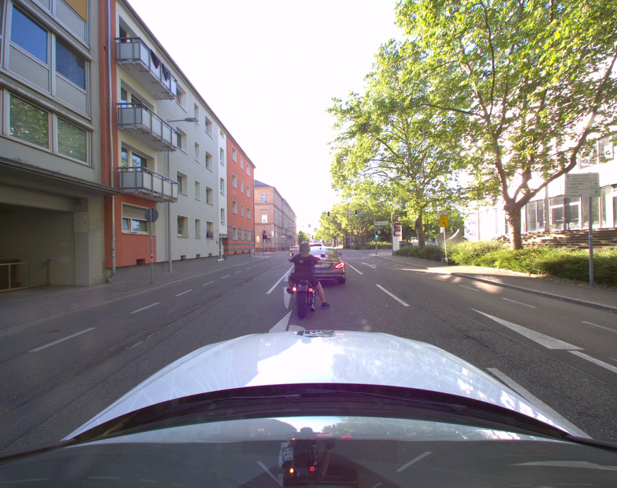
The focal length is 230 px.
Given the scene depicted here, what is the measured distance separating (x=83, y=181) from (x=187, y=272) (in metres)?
6.76

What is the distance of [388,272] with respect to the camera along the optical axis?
39.2ft

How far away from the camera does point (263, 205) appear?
48.7 metres

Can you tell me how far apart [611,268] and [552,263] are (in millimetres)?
1672

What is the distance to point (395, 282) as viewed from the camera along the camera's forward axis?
29.8ft

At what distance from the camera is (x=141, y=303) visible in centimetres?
677

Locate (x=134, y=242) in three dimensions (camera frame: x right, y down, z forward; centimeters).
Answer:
(-837, -1, 1084)

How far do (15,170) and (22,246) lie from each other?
16.4 feet

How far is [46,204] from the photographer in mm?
7966

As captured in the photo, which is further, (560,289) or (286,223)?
(286,223)

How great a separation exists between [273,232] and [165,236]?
117 feet

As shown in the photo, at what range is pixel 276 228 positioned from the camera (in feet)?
169

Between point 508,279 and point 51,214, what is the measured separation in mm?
18045

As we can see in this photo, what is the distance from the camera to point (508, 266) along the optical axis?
1061 centimetres

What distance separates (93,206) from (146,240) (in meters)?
2.90

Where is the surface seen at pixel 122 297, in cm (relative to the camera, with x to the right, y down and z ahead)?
(-630, 178, 766)

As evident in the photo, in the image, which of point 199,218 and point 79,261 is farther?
point 199,218

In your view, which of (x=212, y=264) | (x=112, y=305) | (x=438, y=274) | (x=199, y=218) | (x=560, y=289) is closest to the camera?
(x=112, y=305)

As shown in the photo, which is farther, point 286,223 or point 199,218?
point 286,223

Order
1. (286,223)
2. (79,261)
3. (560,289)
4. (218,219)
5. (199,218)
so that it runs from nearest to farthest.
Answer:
(560,289), (79,261), (199,218), (218,219), (286,223)

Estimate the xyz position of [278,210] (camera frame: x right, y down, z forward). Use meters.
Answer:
(-8.24, -7.68, 55.84)

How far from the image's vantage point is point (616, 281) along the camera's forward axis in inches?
269

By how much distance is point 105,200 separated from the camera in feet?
31.2
